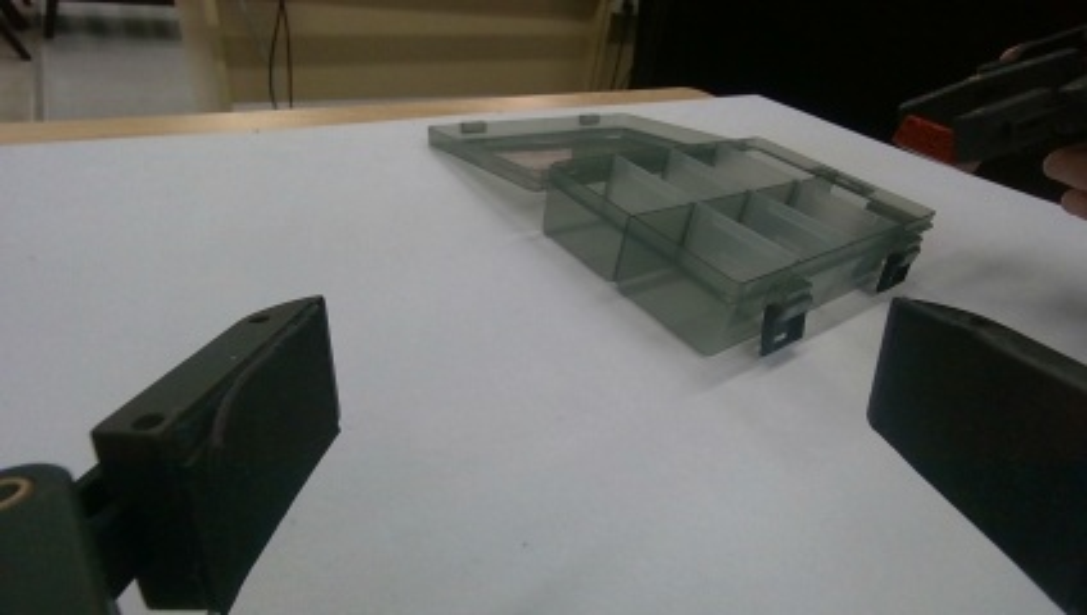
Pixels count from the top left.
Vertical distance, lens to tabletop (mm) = 150
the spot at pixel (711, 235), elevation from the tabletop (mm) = 31
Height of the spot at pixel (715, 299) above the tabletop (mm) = 30
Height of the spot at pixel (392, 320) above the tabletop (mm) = 0
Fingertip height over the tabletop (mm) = 86
